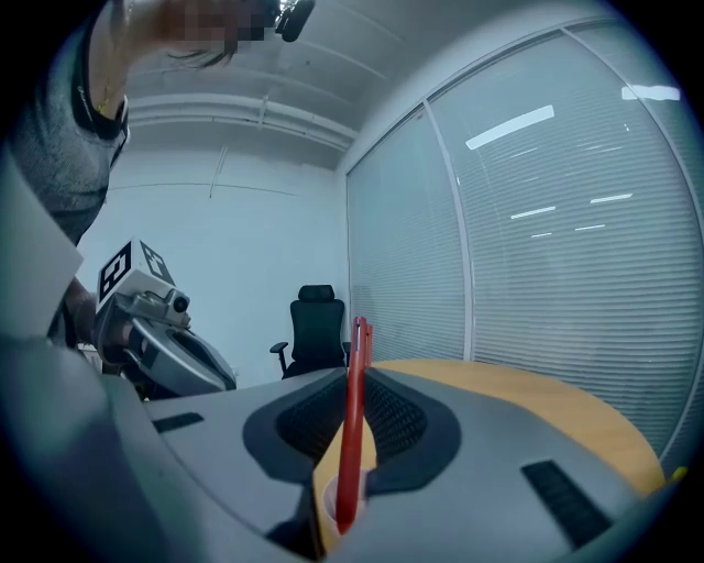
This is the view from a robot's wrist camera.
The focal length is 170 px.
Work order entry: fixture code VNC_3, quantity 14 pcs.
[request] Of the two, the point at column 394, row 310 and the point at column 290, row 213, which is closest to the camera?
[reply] point at column 394, row 310
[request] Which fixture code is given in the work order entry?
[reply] The fixture code is VNC_3.
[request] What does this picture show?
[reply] It is a wide-angle view from a gripper in an office-like room, with a thin red object between its jaws, a round wooden table, a black office chair, glass panels with blinds, and a person beside another device with black-and-white markers.
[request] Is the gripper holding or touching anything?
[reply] A thin red object appears to be held between the gripper's jaws.
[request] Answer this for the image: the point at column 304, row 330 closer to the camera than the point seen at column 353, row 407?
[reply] no
